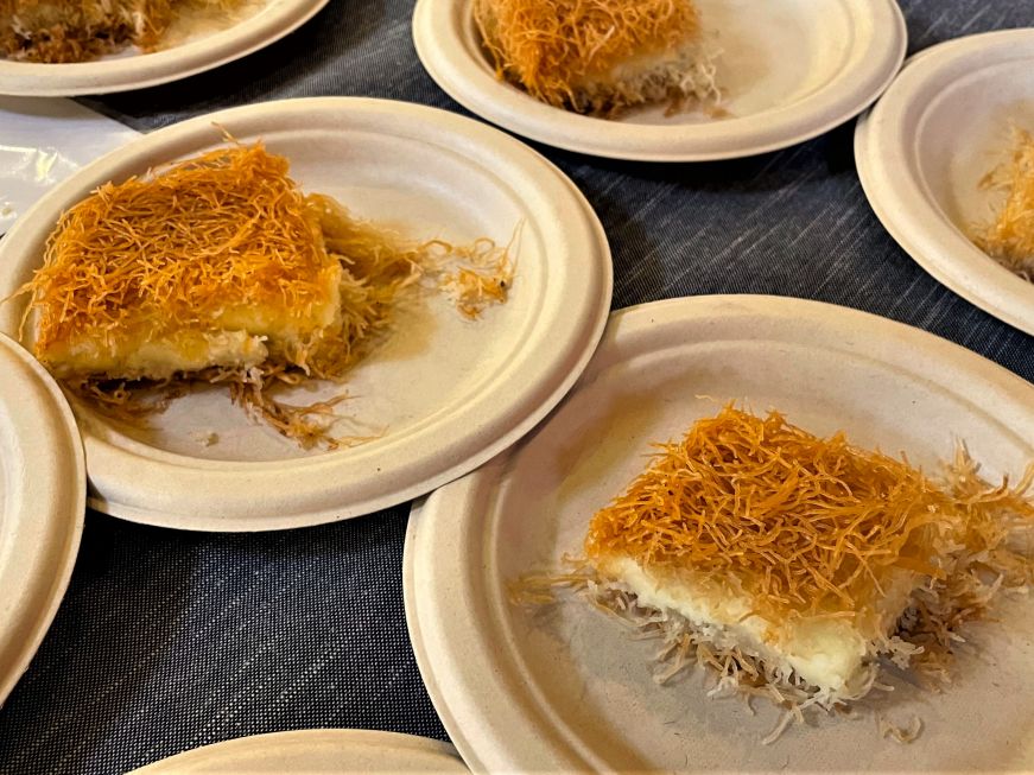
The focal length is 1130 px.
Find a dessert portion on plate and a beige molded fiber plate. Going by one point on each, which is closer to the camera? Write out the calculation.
Dessert portion on plate: pixel (229, 288), depth ≈ 31.5 cm
Beige molded fiber plate: pixel (317, 755), depth ≈ 24.9 cm
Depths: 24.9 < 31.5
Closer to the camera: beige molded fiber plate
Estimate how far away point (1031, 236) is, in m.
0.343
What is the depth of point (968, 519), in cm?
28.3
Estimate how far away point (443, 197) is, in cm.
38.1
